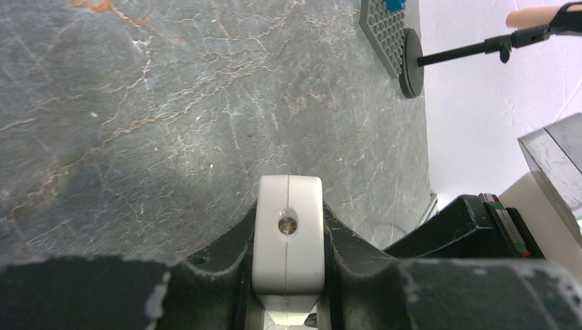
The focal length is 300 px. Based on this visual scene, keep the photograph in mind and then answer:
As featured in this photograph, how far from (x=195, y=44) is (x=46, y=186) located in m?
0.10

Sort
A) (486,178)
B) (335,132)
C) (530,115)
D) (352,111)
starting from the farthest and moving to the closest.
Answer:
(486,178) → (530,115) → (352,111) → (335,132)

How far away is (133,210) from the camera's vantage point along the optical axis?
13.1cm

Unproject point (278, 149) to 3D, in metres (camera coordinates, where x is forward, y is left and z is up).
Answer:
(0.216, 0.013, 0.011)

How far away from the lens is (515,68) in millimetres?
575

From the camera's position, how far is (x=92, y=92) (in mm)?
118

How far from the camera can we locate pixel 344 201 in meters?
0.30

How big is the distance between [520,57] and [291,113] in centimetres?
57.9

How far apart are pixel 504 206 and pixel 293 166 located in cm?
13.8

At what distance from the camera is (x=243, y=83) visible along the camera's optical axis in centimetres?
18.8

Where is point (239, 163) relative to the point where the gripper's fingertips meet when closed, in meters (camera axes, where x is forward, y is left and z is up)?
(0.035, 0.033, 0.021)

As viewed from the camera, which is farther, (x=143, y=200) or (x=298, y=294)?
(x=143, y=200)

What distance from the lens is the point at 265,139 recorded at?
0.20 metres

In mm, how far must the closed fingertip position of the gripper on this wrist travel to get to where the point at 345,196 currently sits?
167

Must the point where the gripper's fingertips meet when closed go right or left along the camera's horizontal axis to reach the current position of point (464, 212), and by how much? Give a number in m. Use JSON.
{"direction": "right", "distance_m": 0.090}

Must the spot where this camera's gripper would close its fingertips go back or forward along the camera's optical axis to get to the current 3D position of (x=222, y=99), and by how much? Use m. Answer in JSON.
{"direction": "forward", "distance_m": 0.024}

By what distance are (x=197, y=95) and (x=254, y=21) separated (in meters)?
0.07

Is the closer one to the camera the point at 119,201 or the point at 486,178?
the point at 119,201

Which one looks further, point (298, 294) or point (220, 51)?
point (220, 51)

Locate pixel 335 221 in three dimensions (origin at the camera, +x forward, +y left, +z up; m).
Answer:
(0.110, -0.015, -0.021)

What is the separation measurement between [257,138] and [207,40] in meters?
0.07

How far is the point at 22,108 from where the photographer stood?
0.330ft

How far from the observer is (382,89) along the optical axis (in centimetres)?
40.5

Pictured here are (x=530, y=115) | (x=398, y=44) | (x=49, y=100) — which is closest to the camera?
(x=49, y=100)

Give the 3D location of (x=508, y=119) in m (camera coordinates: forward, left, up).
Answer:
(0.602, -0.439, 0.093)

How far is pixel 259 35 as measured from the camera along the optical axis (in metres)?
0.20

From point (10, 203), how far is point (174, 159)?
63 mm
